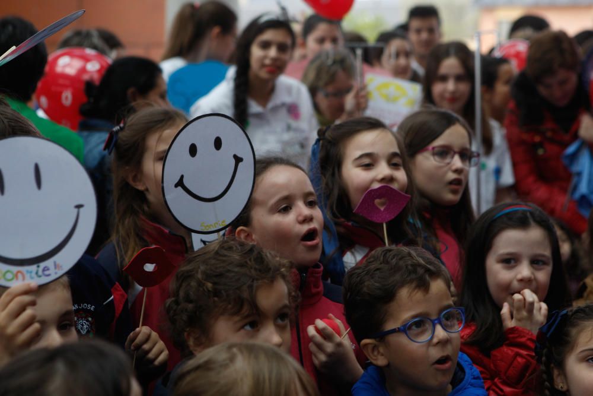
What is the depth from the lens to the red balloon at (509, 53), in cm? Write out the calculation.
Edges: (494, 47), (524, 67)
True span across the view ≈ 31.2 cm
Span in the image = √((524 − 494)² + (67 − 47)²) = 36 px
Focal length ≈ 810 px
Depth = focal length × true span / span in the image = 810 × 31.2 / 36 = 702.0 cm
